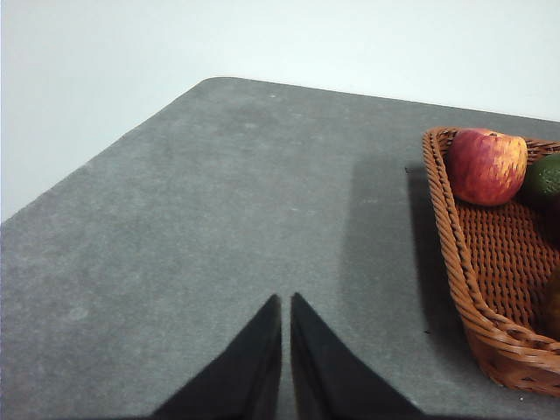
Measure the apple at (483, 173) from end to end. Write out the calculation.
Real size ≈ 6.8 cm
Endpoints: (476, 204), (494, 131)
Size in pixels = √((494 - 476)² + (204 - 131)²) = 75 px
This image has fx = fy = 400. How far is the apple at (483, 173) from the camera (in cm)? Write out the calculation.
Distance = focal length × real size / size in pixels = 400 × 6.8 / 75 = 36.3 cm
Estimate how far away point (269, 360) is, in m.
0.091
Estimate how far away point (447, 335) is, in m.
0.266
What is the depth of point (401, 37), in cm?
64.1
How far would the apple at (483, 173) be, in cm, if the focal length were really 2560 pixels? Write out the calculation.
Distance = focal length × real size / size in pixels = 2560 × 6.8 / 75 = 232.1 cm
